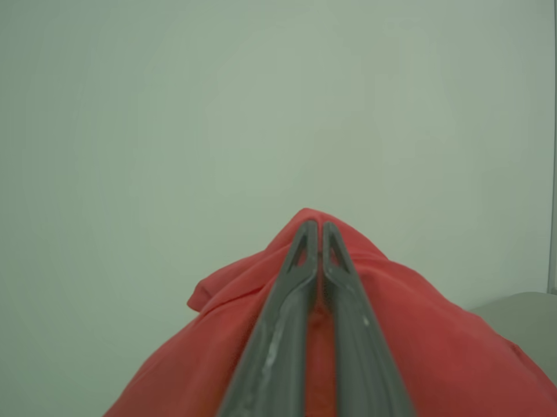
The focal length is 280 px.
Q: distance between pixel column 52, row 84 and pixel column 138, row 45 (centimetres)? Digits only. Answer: 15.0
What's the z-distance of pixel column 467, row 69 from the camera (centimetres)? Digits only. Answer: 69.4
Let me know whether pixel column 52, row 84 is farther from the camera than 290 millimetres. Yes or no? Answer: yes
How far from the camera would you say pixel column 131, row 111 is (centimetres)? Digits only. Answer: 53.3
